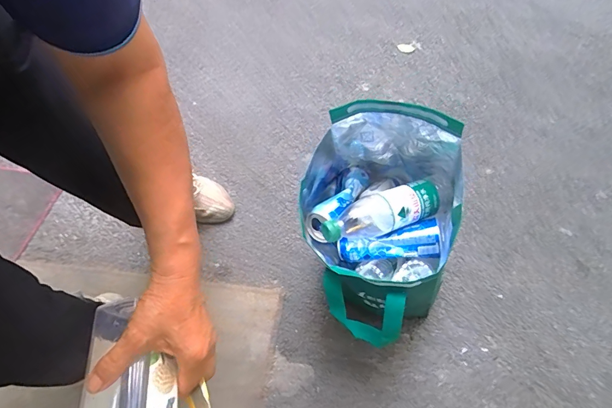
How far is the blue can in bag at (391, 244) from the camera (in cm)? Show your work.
Edges: (337, 245), (439, 237)
True size ≈ 16.3 cm
Size in pixels = sqrt((439 - 337)^2 + (245 - 237)^2) = 102 px
Focal length ≈ 380 px
Depth = focal length * true size / size in pixels = 380 * 16.3 / 102 = 60.7 cm
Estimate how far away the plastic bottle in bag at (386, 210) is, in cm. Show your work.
Edges: (321, 234), (438, 191)
True size ≈ 19.7 cm
Size in pixels = sqrt((438 - 321)^2 + (234 - 191)^2) = 125 px
Depth = focal length * true size / size in pixels = 380 * 19.7 / 125 = 59.9 cm
